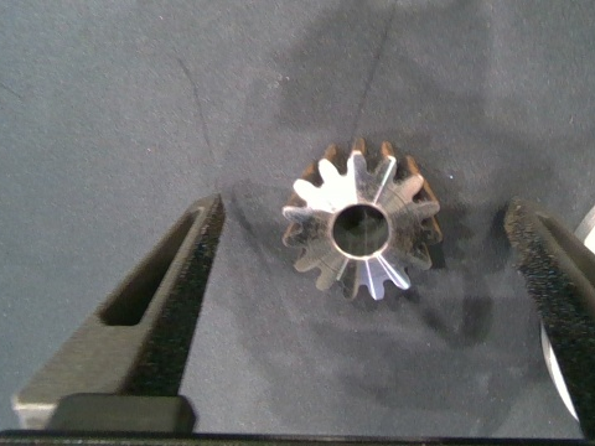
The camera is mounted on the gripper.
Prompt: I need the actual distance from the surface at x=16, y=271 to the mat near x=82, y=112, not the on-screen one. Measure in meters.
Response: approx. 0.071 meters

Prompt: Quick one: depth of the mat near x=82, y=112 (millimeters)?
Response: approx. 134 millimeters

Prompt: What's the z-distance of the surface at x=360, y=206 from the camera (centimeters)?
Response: approx. 11.3 centimeters

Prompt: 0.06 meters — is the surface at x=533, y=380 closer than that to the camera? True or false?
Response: false

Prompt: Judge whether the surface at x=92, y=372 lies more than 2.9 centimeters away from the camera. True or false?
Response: true

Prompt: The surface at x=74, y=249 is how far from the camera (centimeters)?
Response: approx. 15.3 centimeters

